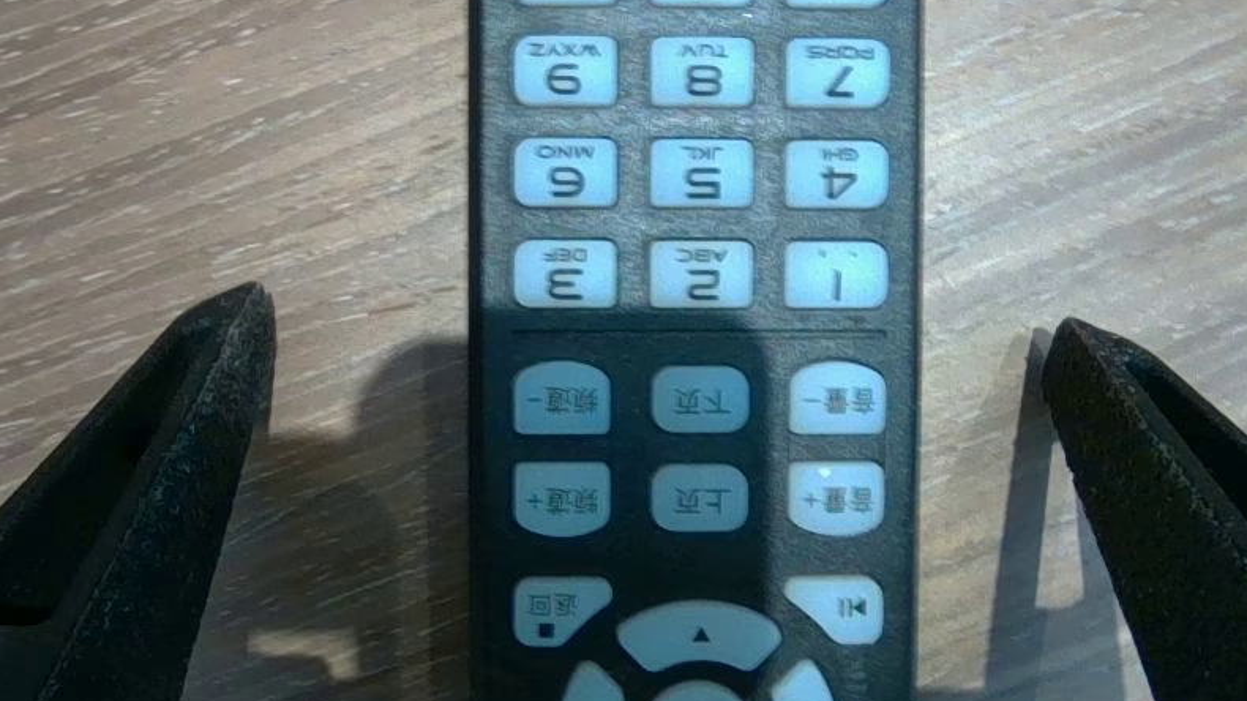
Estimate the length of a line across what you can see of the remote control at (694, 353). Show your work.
Real size ≈ 4.9 cm
Edges: (471, 353), (917, 353)
Size in pixels = 917 − 471 = 446 px
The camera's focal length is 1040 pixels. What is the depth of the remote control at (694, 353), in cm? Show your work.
Distance from the camera = focal length × real size / size in pixels = 1040 × 4.9 / 446 = 11.4 cm
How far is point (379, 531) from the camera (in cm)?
13.2
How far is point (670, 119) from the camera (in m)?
0.114
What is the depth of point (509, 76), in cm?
11.4
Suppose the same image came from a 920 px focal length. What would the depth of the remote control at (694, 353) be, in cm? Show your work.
Distance from the camera = focal length × real size / size in pixels = 920 × 4.9 / 446 = 10.1 cm
